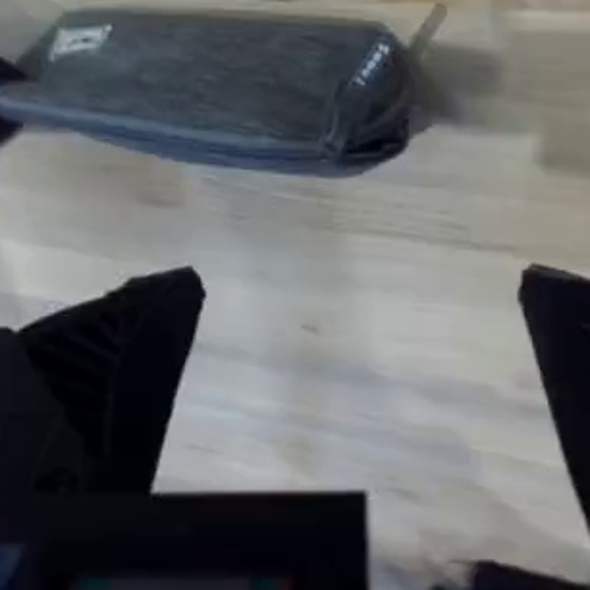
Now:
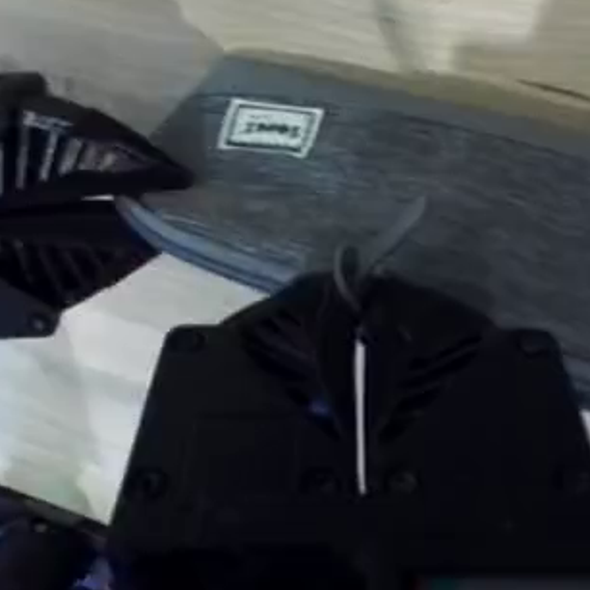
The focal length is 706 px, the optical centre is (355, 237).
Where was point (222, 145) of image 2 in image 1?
[52, 56]
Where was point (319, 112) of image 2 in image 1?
[108, 27]
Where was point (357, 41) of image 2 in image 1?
out of view
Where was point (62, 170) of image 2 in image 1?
out of view
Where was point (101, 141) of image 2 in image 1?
out of view
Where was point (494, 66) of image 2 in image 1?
out of view
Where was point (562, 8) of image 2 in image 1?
out of view
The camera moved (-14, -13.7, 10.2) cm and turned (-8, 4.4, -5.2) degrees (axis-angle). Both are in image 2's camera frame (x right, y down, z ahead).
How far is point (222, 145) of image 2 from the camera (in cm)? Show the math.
In image 1: (52, 56)
Lens distortion: small
Without the rotation = (52, 56) rotated by (8, -4.4, 5.2) degrees = (-8, -95)
Shift in y = -95 - 145 = -240 px
Pixels from centre = -95 - 237 = -332 px
Depth = (focal length · move down - pixels from centre · move ahead) / shift = (706 · (-13.7) - (-332) · 10.2) / (-240) = (-9672.2 - (-3386.4)) / (-240) = -6285.8 / (-240) = 26.2 cm
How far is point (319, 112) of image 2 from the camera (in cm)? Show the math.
In image 1: (108, 27)
Lens distortion: small
Without the rotation = (108, 27) rotated by (8, -4.4, 5.2) degrees = (56, -121)
Shift in x = 56 - 319 = -263 px
Pixels from centre = 56 - 355 = -299 px
Depth = (focal length · move right - pixels from centre · move ahead) / shift = (706 · (-14) - (-299) · 10.2) / (-263) = (-9884 - (-3049.8)) / (-263) = -6834.2 / (-263) = 26.0 cm
